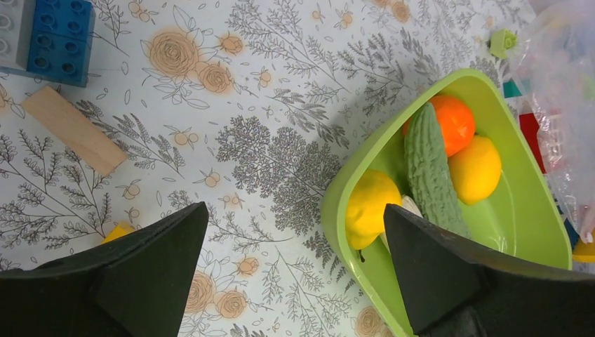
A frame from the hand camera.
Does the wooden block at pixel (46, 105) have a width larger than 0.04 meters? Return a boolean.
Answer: False
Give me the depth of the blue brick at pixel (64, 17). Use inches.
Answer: 8.8 inches.
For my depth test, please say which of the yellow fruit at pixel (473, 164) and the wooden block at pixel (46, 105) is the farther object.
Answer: The yellow fruit.
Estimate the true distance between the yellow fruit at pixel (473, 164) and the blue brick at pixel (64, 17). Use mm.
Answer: 430 millimeters.
